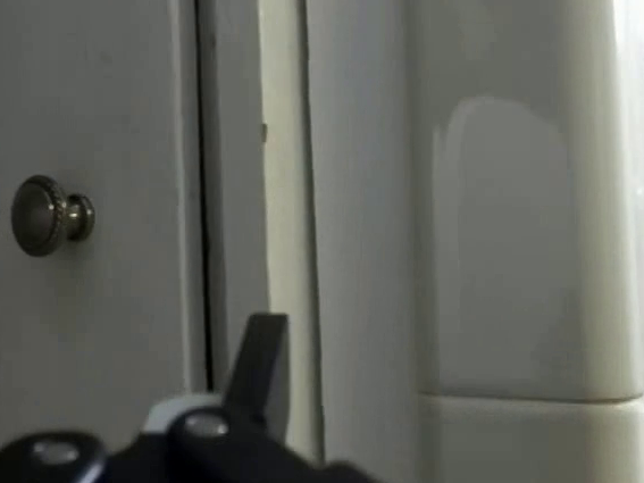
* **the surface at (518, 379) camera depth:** 9.2 inches
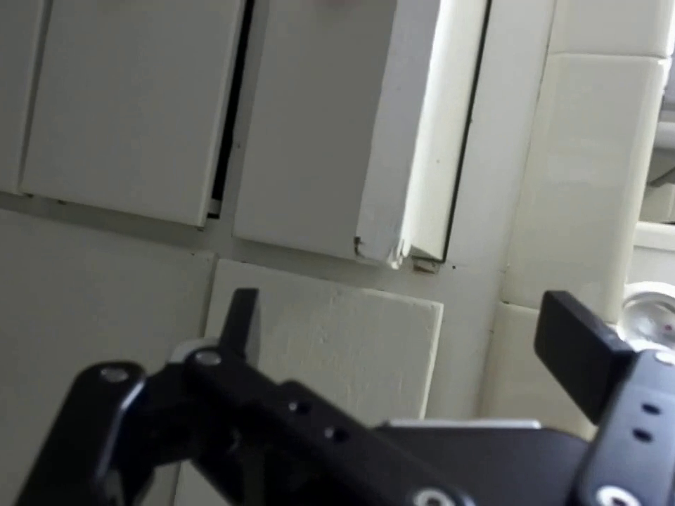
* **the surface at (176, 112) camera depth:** 16.8 inches
